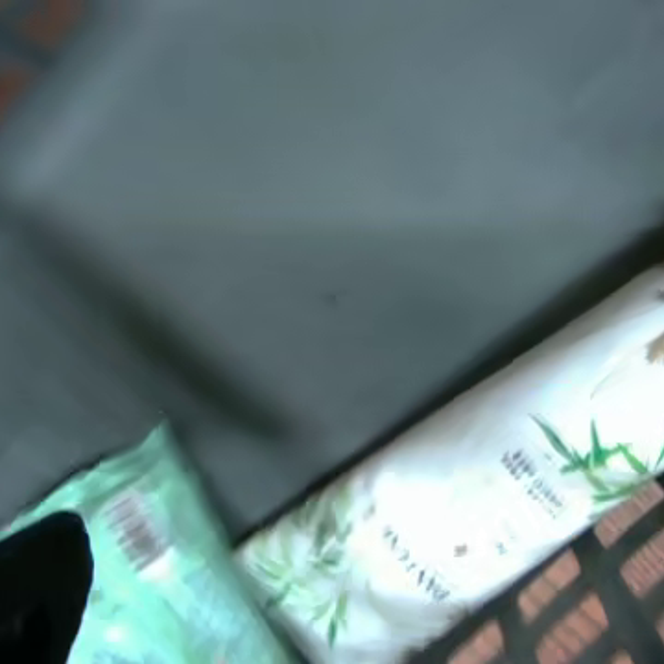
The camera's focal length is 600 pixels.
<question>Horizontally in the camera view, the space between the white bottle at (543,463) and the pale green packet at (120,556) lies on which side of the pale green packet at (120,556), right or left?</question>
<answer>right</answer>
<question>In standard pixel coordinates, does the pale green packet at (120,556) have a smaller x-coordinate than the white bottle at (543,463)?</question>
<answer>yes</answer>
